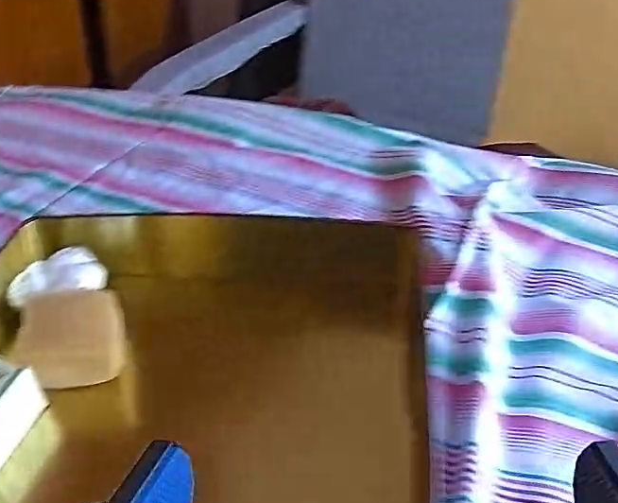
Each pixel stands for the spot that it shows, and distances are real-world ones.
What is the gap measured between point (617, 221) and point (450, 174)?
14.8 cm

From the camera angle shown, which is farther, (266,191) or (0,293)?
(266,191)

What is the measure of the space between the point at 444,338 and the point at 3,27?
1.045 meters

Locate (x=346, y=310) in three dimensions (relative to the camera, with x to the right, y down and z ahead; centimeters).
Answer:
(2.4, 3.8, 36.8)

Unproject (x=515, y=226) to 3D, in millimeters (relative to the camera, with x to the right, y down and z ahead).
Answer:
(160, -21, 433)

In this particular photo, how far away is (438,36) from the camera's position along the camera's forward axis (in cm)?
93.7

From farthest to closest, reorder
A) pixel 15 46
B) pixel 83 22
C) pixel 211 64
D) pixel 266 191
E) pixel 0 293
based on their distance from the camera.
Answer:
pixel 83 22 → pixel 15 46 → pixel 211 64 → pixel 266 191 → pixel 0 293

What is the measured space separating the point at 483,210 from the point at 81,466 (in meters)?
0.325

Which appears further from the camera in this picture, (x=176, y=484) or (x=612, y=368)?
(x=612, y=368)

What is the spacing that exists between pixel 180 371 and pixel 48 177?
305 mm

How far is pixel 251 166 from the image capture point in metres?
0.516

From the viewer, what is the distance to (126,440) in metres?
0.295

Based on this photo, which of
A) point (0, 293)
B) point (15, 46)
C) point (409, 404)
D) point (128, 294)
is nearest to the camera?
point (409, 404)

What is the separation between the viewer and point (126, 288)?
1.289 feet

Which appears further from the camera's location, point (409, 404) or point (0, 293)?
point (0, 293)

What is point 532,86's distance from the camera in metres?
0.892

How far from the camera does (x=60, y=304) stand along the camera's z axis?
1.097 feet

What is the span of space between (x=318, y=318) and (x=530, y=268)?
165 mm

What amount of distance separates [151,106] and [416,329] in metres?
0.438

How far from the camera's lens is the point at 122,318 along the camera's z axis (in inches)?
14.57

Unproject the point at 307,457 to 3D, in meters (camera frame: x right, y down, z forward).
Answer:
(-0.002, 0.105, 0.285)

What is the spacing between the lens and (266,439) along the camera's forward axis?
0.969ft

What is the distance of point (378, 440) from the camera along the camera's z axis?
29.0cm
